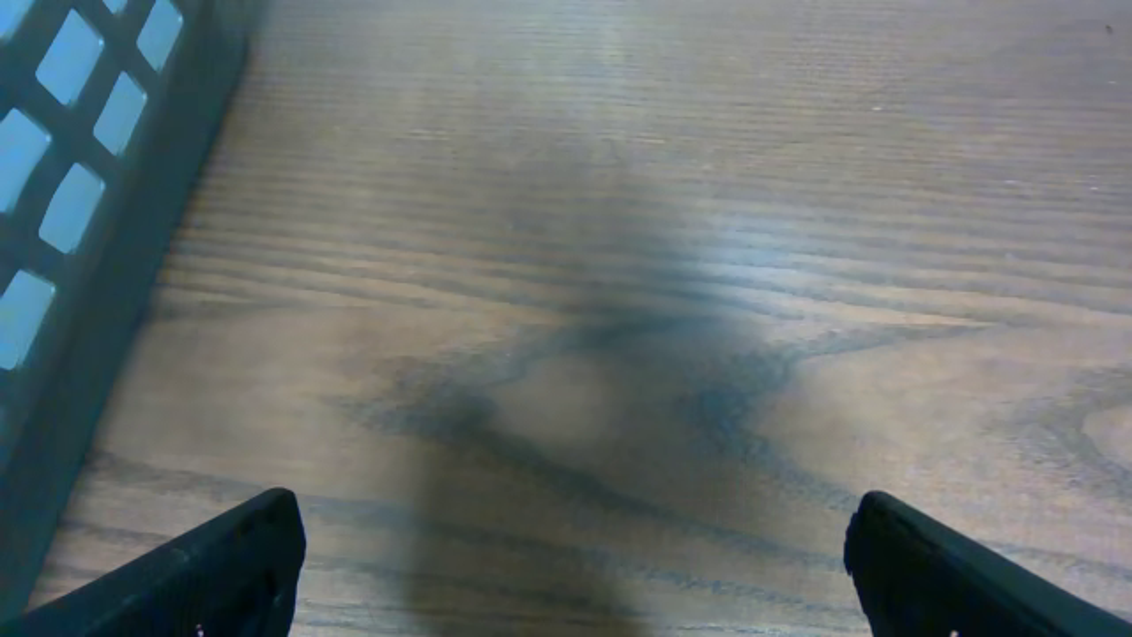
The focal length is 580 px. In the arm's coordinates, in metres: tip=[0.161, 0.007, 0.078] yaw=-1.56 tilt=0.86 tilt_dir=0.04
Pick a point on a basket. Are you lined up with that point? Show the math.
Basket: at (89, 230)
Going straight down, the gripper lands at: (573, 541)
Error right in the image ≈ -0.153 m
Error up in the image ≈ 0.088 m
Image right, in the arm's axes = (cos(yaw), sin(yaw)) = (cos(-1.56), sin(-1.56)) = (0.011, -1.000)
Image up, in the arm's axes = (-sin(yaw), cos(yaw)) = (1.000, 0.011)
Move = error right × image right + error up × image up = -0.153 × (0.011, -1.000) + 0.088 × (1.000, 0.011) = (0.086, 0.154) m
Target = tip + move = (0.161, 0.007) + (0.086, 0.154) = (0.247, 0.161) m
Distance to move = √(0.086² + 0.154²) = 0.176 m
Lined up (within 0.02 m)? 0.176 ≥ 0.02, so no
